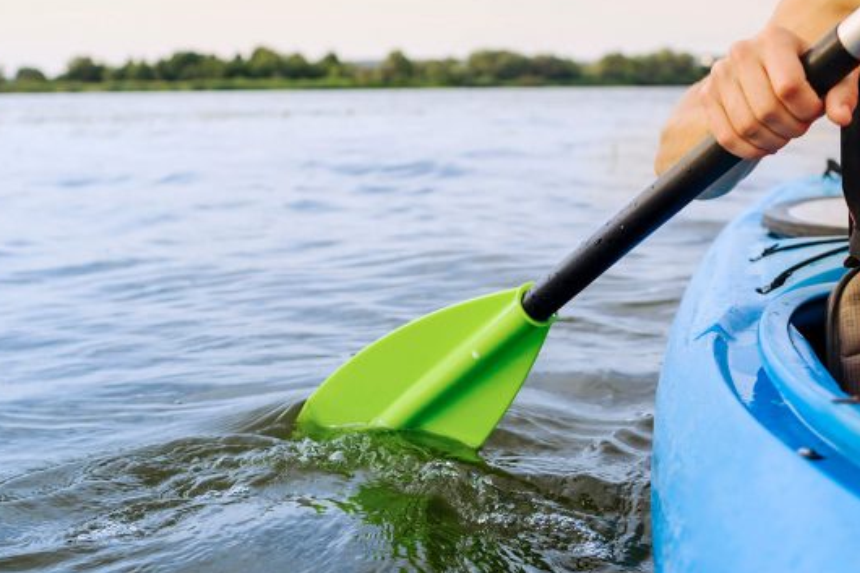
Query: I'm curious how wide the black paddle shaft at 667,198 is. Tell me briefly.
Result: Just about 2.8 centimetres.
Query: How far into the scene is the black paddle shaft at 667,198, counting from the camera? Tell me briefly.
Result: 94.9 centimetres, roughly.
Query: To pick up the green paddle blade at 434,375, how wide is it across? Tell me briefly.
Result: Probably around 14.4 centimetres.
Query: Between the black paddle shaft at 667,198 and the green paddle blade at 434,375, how far is it? Tell me briefly.
Result: ~46.2 centimetres
